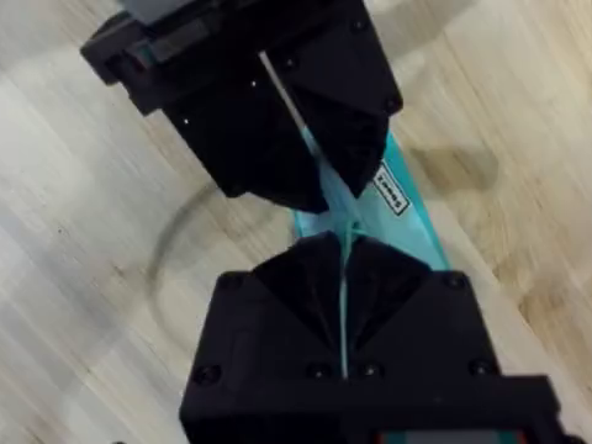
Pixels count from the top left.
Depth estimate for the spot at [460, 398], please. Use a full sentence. Looking through the camera, the spot at [460, 398] is about 10.2 cm away.
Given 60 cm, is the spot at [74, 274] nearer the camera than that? yes
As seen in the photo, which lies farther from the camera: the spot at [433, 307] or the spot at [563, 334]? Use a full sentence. Ranking the spot at [433, 307] and the spot at [563, 334] by depth, the farther comes out as the spot at [563, 334].
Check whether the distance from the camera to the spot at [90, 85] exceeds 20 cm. yes
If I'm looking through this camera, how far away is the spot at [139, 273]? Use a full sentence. From the look of it, the spot at [139, 273] is 32.4 cm from the camera.
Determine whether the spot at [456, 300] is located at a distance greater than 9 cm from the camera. yes
